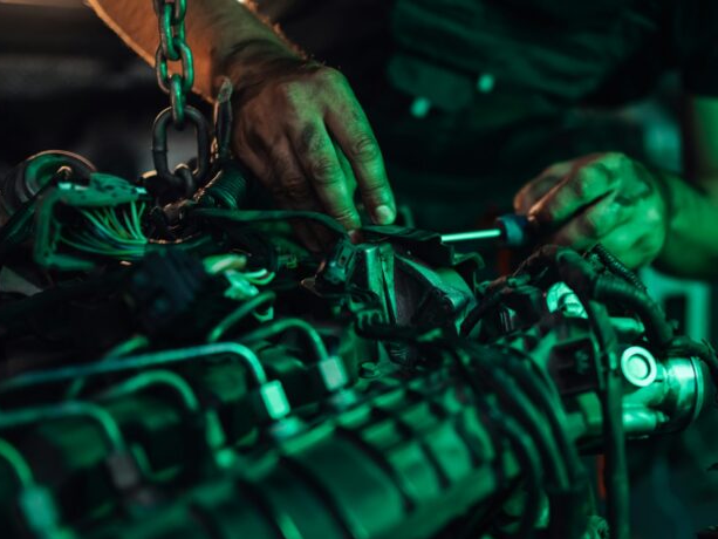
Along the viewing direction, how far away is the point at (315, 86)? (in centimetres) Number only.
91.2
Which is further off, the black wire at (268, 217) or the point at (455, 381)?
black wire at (268, 217)
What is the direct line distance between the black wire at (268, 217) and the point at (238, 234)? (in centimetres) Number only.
2.6
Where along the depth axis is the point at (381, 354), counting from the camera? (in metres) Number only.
0.701
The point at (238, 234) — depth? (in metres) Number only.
0.727
